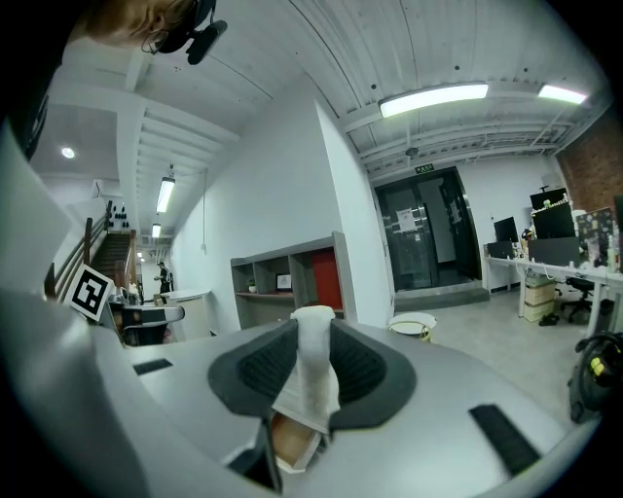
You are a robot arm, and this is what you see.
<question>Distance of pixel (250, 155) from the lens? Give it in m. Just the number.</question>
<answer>1.207</answer>
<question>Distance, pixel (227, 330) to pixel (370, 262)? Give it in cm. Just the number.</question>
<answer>176.7</answer>
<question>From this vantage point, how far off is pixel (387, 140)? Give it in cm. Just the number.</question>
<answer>189.4</answer>
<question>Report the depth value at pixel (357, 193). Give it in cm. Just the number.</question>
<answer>122.8</answer>
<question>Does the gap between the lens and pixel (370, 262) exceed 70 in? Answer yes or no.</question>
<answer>No.</answer>
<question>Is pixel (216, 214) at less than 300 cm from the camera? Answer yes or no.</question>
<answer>Yes.</answer>
